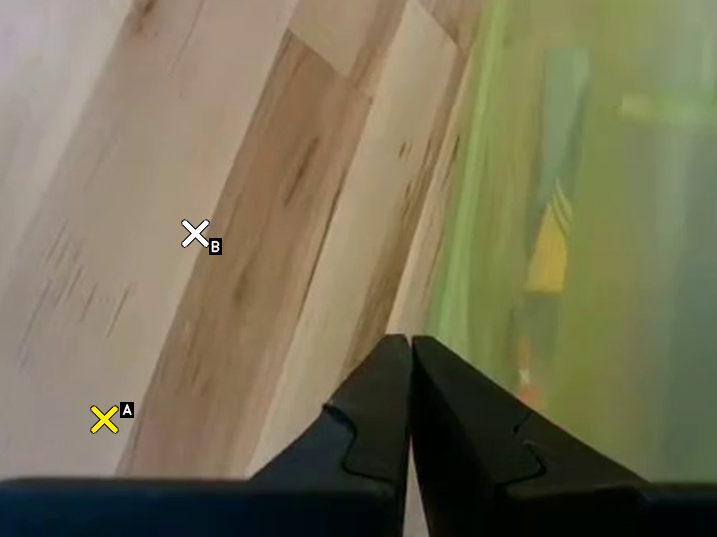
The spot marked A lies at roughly sixteen centimetres from the camera.
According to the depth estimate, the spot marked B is seventeen centimetres from the camera.
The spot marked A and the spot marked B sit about six centimetres from each other.
